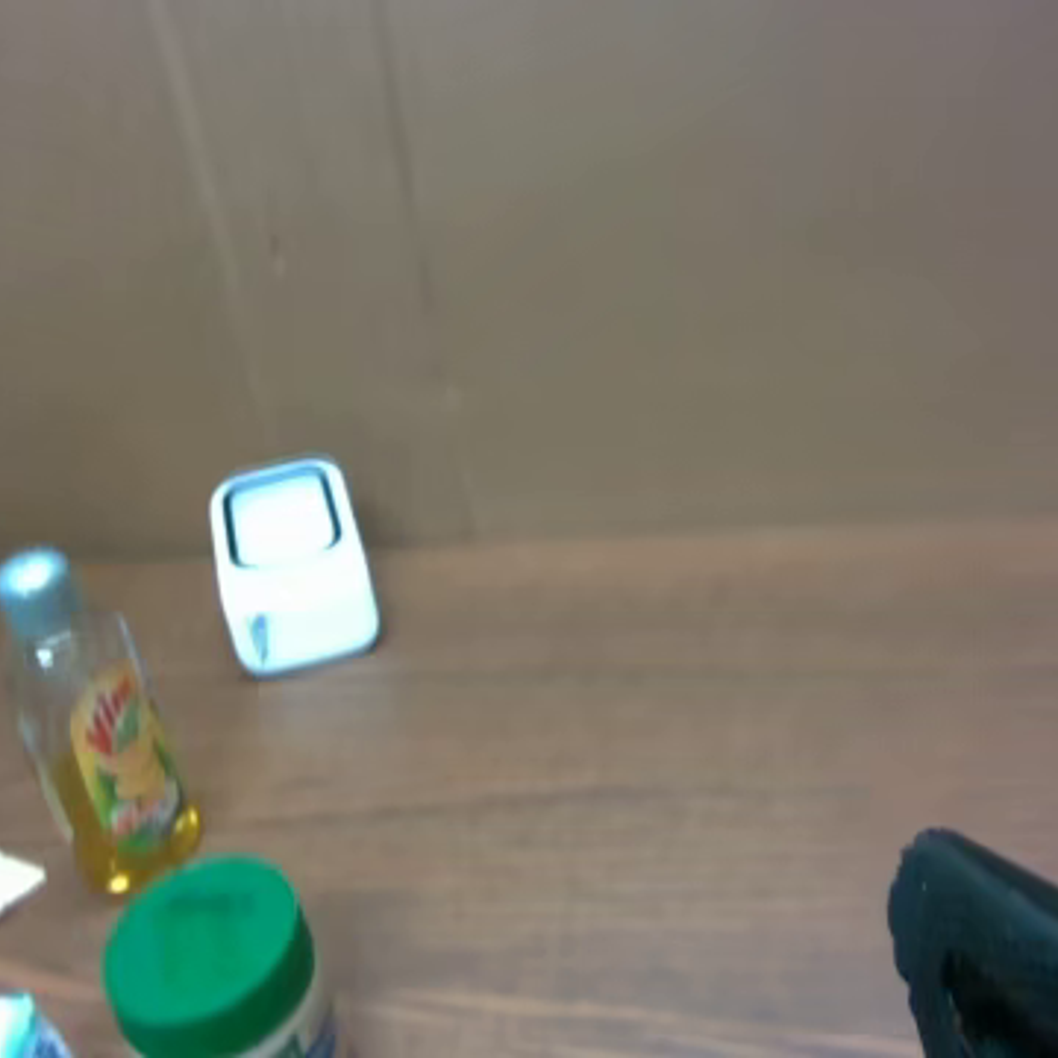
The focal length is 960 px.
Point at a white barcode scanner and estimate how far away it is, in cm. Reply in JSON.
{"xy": [295, 565], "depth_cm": 58.0}
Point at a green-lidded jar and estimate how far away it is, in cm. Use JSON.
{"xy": [213, 959], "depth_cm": 30.1}
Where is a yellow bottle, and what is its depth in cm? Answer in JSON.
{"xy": [98, 742], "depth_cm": 41.4}
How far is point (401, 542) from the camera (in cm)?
72.8
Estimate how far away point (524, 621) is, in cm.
59.8
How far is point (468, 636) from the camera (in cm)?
59.6
